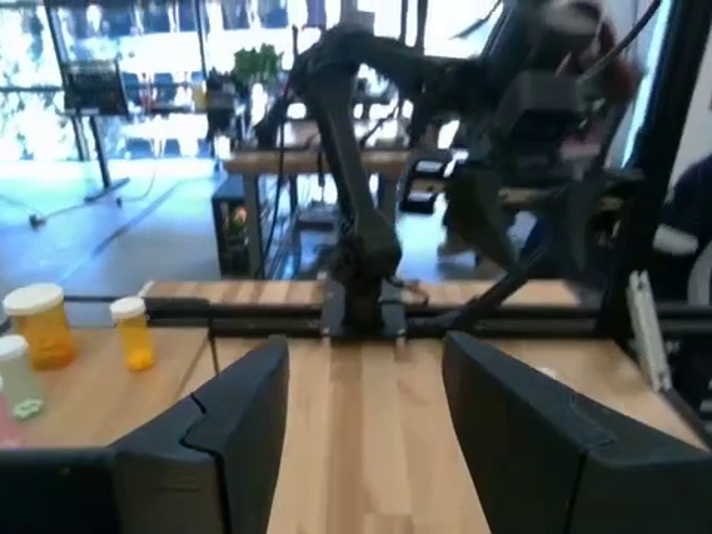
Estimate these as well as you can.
The z-distance from the camera to the spot at pixel 395,172 is 6.3ft.
In camera coordinates, the spot at pixel 181,183 has a depth of 14.0ft.
Behind the spot at pixel 588,134, at a greater camera distance, sits the spot at pixel 442,300, by 1.4ft.
